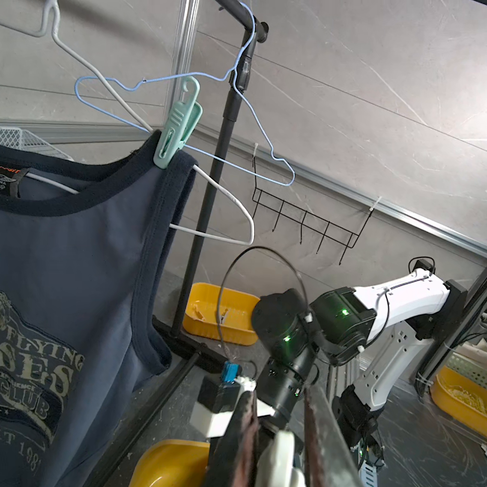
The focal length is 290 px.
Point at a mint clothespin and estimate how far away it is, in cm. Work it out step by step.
Location: (177, 127)
Opposite edges: (169, 162), (194, 77)
Apparent size = √((194 − 169)² + (162 − 77)²) = 89 px
Real size ≈ 6.8 cm
Depth = focal length × real size ÷ apparent size = 290 × 6.8 ÷ 89 = 22.2 cm
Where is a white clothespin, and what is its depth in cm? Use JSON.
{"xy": [278, 472], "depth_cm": 6.6}
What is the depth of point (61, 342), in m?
0.32
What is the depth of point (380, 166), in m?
0.79
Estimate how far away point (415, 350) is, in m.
0.56
